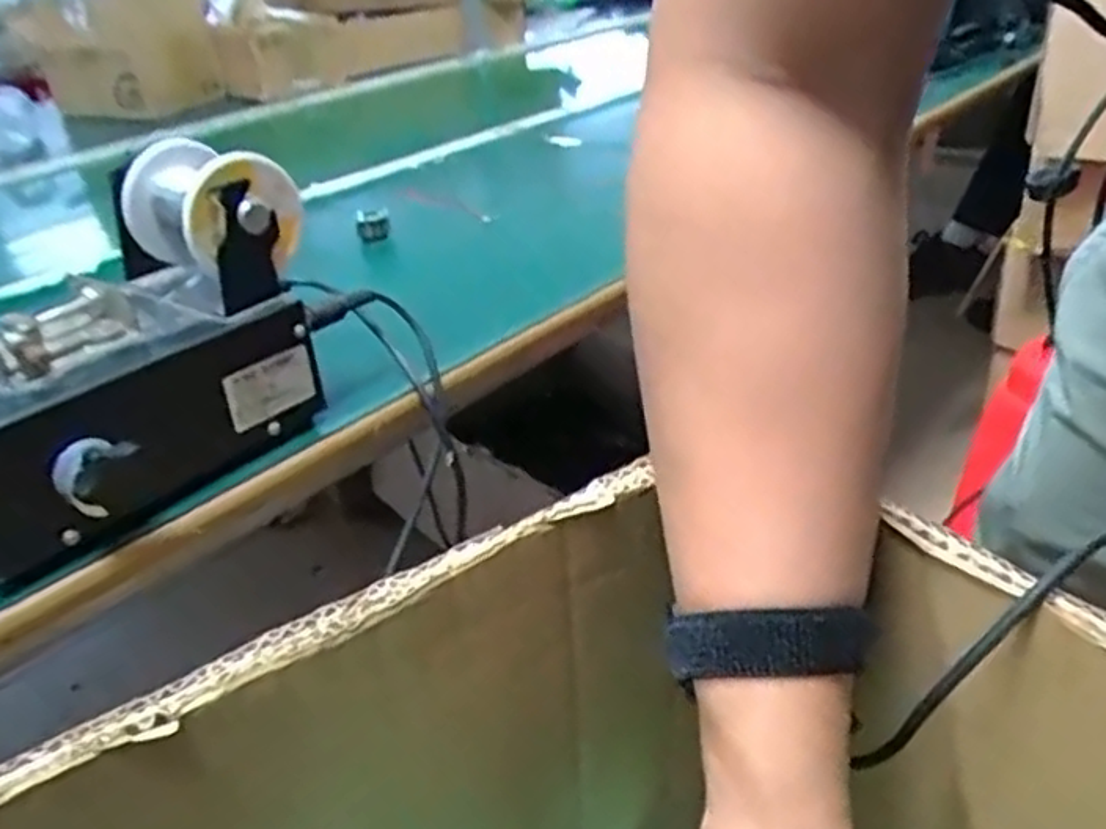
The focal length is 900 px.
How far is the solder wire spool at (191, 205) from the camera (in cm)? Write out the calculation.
Endpoints: (119, 208), (303, 208)
Actual size ≈ 9.3 cm
Size in pixels = 303 - 119 = 184 px
Depth = focal length * actual size / size in pixels = 900 * 9.3 / 184 = 45.5 cm
